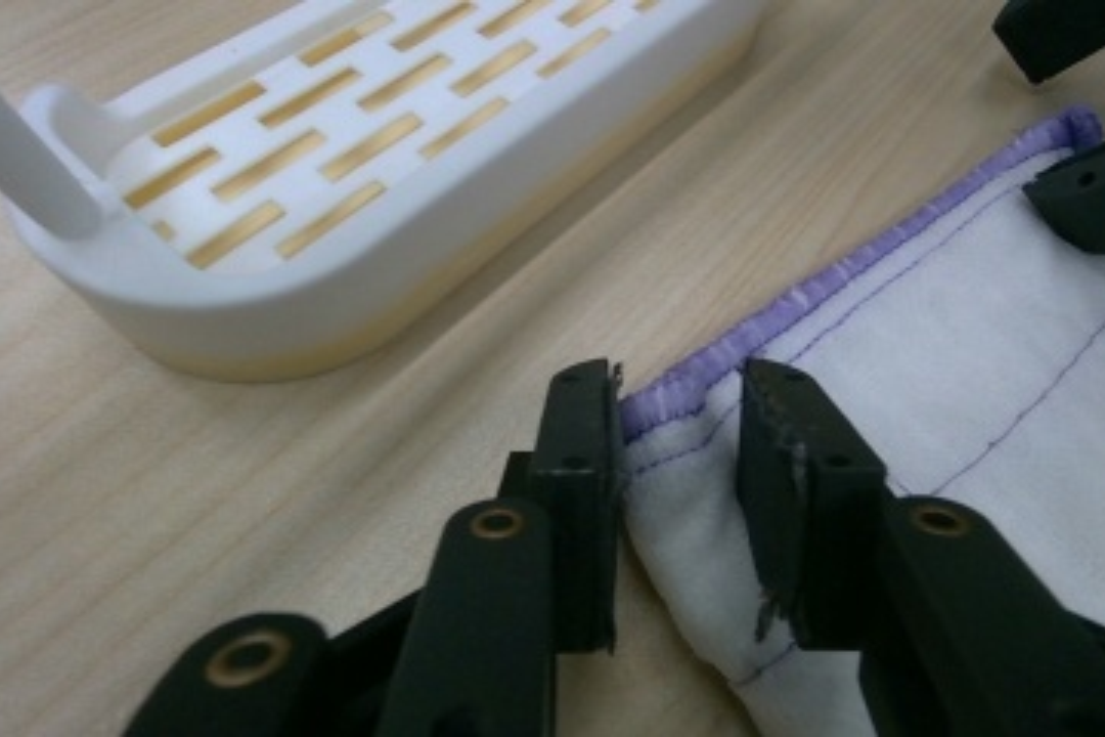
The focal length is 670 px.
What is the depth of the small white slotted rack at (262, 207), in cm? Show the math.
Actual span ≈ 11.4 cm
Edge pixels: (33, 248), (669, 108)
Span in pixels = sqrt((669 - 33)^2 + (248 - 108)^2) = 651 px
Distance from the camera = focal length * actual span / span in pixels = 670 * 11.4 / 651 = 11.7 cm
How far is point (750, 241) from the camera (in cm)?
13.7
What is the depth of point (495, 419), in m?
0.114
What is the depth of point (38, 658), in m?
0.092
